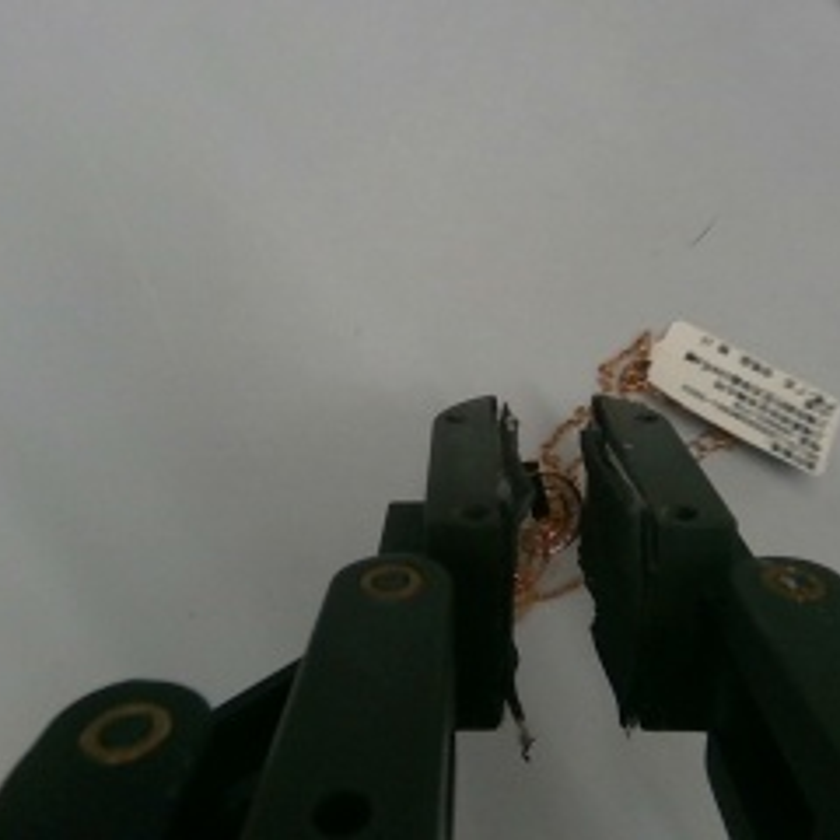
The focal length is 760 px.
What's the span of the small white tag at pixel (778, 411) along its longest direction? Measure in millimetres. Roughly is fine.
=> 32mm
